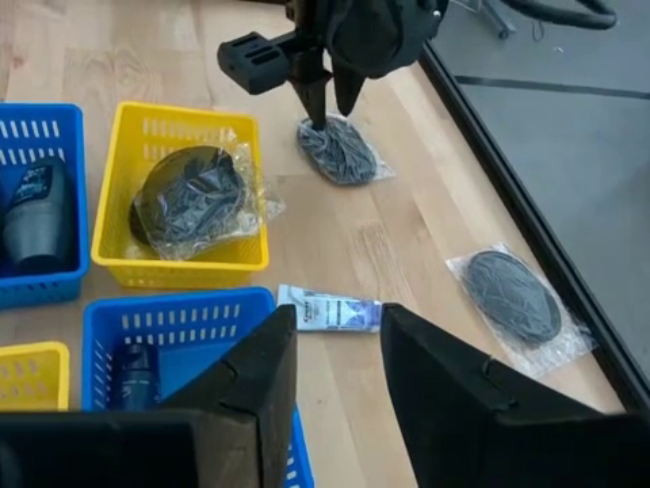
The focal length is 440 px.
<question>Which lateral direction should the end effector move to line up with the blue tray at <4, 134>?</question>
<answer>Left.</answer>
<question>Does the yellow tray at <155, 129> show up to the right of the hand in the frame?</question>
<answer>No.</answer>
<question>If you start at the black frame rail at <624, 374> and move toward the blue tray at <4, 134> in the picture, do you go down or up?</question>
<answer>Up.</answer>
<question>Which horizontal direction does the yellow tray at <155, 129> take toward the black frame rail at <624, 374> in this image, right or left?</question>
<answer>Right.</answer>
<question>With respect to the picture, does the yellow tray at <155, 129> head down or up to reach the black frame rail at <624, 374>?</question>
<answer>Down.</answer>
